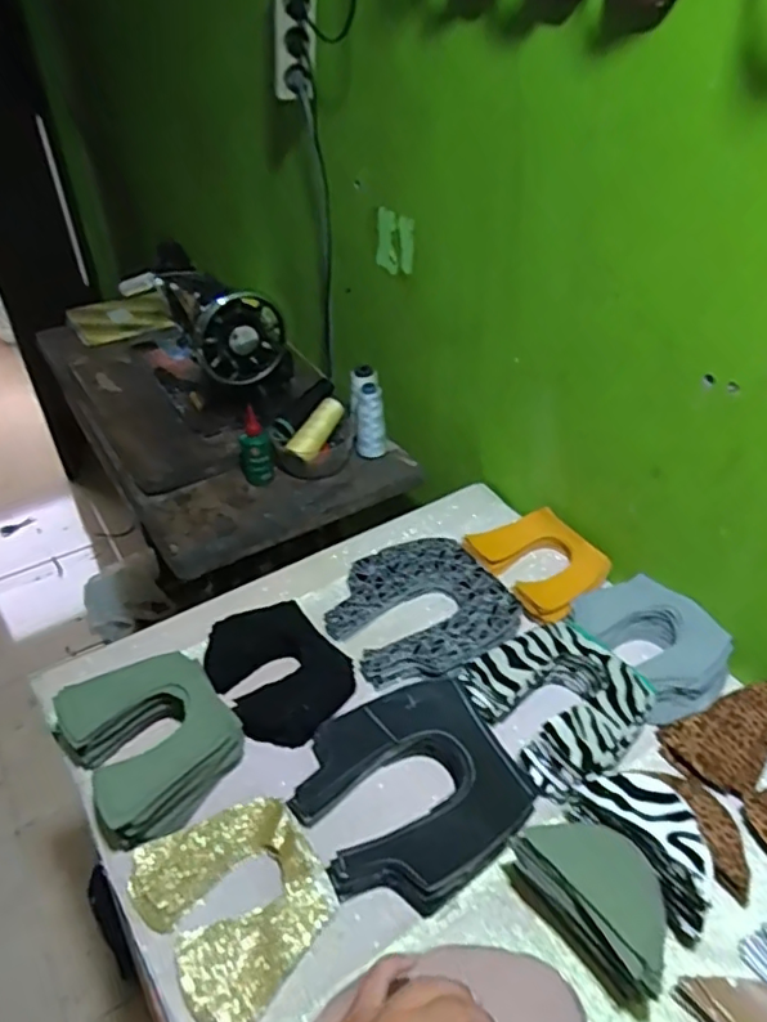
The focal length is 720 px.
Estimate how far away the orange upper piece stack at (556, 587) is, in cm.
87.5
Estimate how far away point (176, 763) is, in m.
0.660
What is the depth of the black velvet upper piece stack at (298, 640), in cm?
76.1
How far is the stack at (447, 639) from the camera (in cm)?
81.9
